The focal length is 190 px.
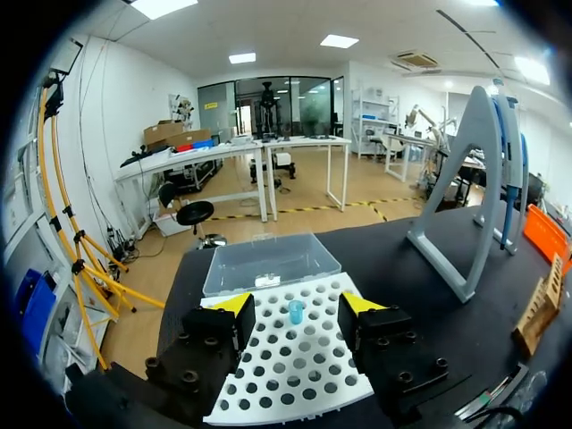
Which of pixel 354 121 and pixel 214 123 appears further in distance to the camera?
pixel 214 123

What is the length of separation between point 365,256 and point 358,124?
15.227ft

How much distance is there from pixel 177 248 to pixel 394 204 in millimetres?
2410

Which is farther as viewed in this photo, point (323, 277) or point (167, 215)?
point (167, 215)

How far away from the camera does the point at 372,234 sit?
0.316 meters

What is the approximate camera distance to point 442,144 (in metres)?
1.973

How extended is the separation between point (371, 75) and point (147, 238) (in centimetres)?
543.2

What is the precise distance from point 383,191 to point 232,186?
2216 millimetres

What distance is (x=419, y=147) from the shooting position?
381.8 cm

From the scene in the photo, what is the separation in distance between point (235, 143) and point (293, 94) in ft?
14.561

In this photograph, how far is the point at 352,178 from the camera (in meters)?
2.883

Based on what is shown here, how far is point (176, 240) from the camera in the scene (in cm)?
158.5

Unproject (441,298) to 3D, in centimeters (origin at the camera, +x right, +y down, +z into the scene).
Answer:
(19.6, 10.0, 18.6)

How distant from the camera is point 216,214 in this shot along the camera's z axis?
2.016m

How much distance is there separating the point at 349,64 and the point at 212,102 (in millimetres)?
3843

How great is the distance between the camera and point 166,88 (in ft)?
7.542

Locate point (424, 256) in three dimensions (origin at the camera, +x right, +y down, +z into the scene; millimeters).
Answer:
(211, 52, 255)

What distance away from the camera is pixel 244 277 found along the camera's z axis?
0.723 ft

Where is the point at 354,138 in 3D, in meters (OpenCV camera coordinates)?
(1.455, -2.122, 4.202)

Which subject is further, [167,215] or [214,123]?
[214,123]

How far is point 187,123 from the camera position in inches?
136.54

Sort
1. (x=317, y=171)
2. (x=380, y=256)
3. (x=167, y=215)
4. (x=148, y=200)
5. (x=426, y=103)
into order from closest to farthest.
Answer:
1. (x=380, y=256)
2. (x=167, y=215)
3. (x=148, y=200)
4. (x=317, y=171)
5. (x=426, y=103)

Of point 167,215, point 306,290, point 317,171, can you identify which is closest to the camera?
point 306,290
